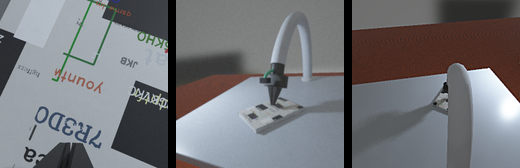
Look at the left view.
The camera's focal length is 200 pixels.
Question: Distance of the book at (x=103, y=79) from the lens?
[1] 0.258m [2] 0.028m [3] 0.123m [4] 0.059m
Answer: 3

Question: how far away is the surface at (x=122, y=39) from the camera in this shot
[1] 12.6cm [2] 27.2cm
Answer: 1

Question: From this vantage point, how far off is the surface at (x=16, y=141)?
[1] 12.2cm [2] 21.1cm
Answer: 1

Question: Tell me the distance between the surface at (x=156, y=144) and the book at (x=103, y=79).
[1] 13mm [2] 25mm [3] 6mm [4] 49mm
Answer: 4

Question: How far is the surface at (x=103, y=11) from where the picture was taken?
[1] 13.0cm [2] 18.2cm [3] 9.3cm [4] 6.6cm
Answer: 1

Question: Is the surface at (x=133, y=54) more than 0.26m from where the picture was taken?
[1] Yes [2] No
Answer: 2

